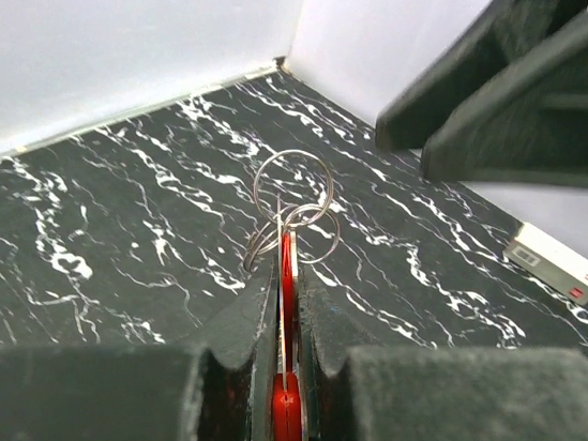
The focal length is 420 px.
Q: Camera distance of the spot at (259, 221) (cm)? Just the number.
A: 51.2
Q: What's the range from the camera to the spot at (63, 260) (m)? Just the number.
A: 0.407
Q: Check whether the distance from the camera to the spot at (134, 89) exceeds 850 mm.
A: No.
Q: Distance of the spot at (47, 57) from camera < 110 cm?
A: Yes.
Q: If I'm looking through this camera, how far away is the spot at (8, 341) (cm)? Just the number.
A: 34.1
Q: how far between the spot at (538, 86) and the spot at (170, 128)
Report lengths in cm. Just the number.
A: 55.1
